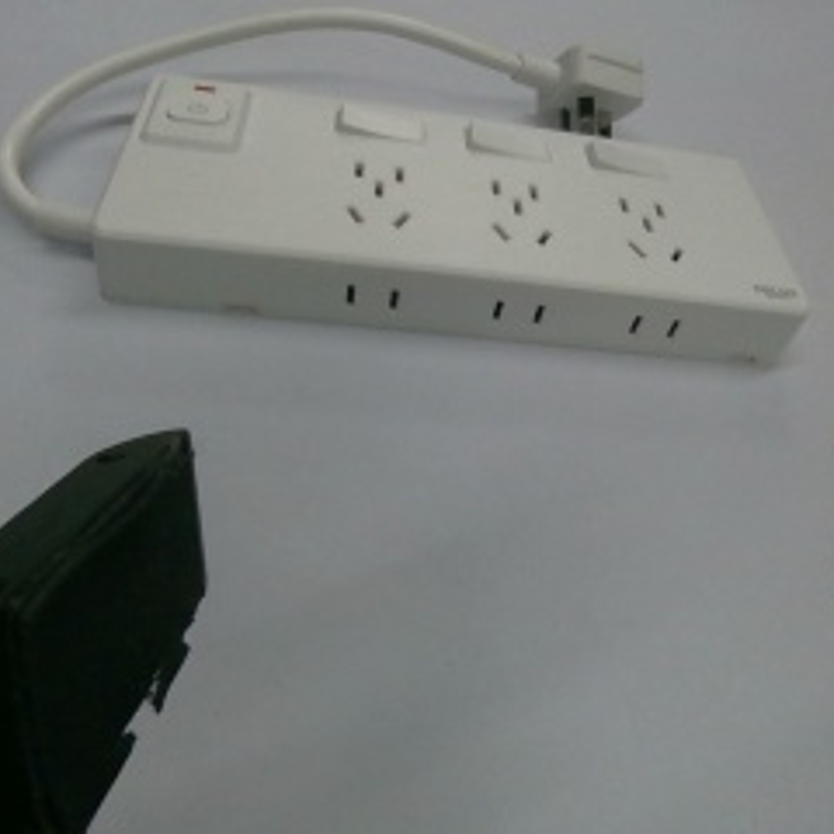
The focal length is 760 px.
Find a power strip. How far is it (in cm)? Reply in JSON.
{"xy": [456, 244], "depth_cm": 22.2}
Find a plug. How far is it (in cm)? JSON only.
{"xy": [589, 88], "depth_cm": 29.3}
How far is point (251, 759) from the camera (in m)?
0.146
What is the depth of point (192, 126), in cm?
23.1
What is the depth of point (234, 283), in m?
0.214
